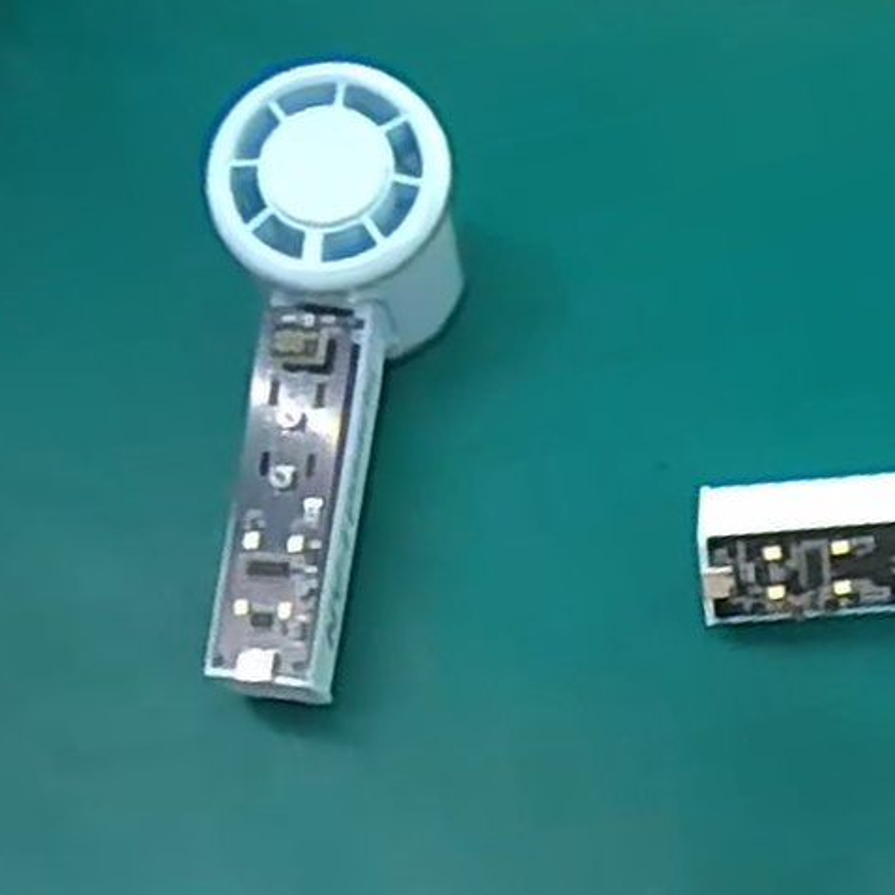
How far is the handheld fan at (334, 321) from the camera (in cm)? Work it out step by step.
Endpoints: (322, 63), (322, 707)
Physical span ≈ 16.4 cm
Span in pixels = 707 - 63 = 644 px
Focal length ≈ 1410 px
Distance from the camera = focal length * physical span / span in pixels = 1410 * 16.4 / 644 = 35.9 cm
